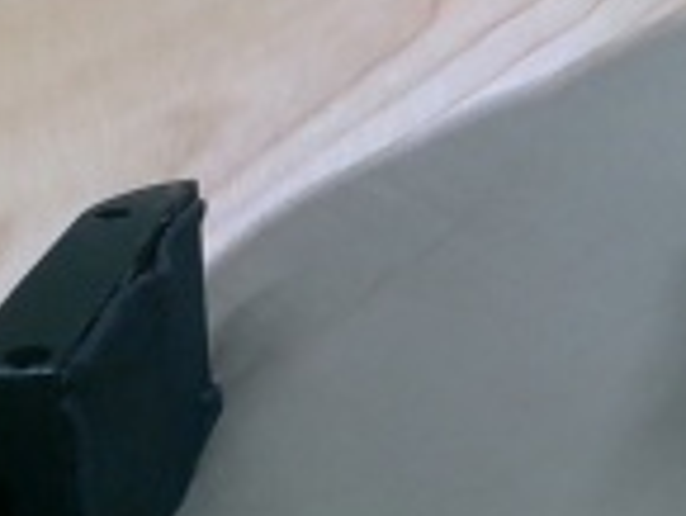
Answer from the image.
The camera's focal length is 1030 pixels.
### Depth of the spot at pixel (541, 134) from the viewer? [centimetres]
Roughly 16.3cm.

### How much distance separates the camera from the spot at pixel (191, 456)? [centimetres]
It's 10.0cm away.

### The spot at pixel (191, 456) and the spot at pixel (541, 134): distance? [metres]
Straight line: 0.087m.

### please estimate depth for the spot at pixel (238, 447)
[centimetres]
Looks like 11.0cm.

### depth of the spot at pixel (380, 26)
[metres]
I'd estimate 0.177m.

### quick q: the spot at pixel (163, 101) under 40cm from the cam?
Yes

